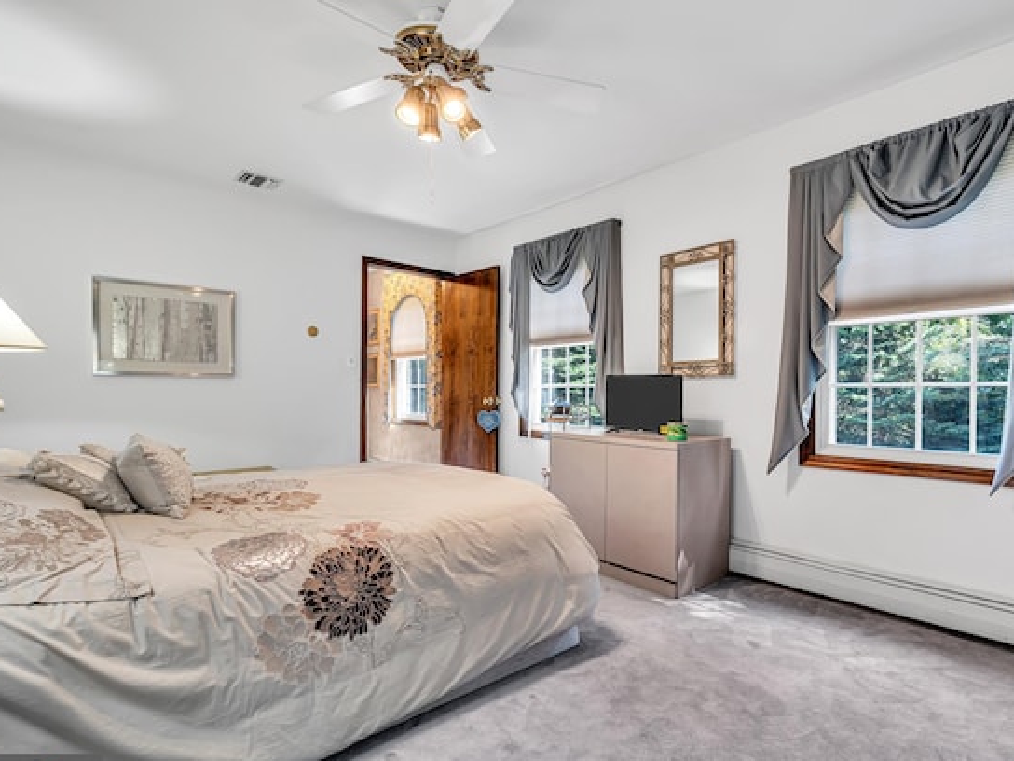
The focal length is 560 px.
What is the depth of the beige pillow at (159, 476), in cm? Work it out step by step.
Opposite edges: (153, 439), (153, 514)
Physical span ≈ 25.0 cm
Span in the image = 514 − 439 = 75 px
Distance = focal length × physical span / span in the image = 560 × 25.0 / 75 = 186.7 cm
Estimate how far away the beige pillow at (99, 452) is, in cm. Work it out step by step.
Opposite edges: (79, 445), (115, 459)
Physical span ≈ 14.8 cm
Span in the image = √((115 − 79)² + (459 − 445)²) = 39 px
Distance = focal length × physical span / span in the image = 560 × 14.8 / 39 = 212.5 cm
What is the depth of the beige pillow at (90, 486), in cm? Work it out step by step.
Opposite edges: (33, 456), (138, 508)
Physical span ≈ 37.6 cm
Span in the image = √((138 − 33)² + (508 − 456)²) = 117 px
Distance = focal length × physical span / span in the image = 560 × 37.6 / 117 = 180.0 cm
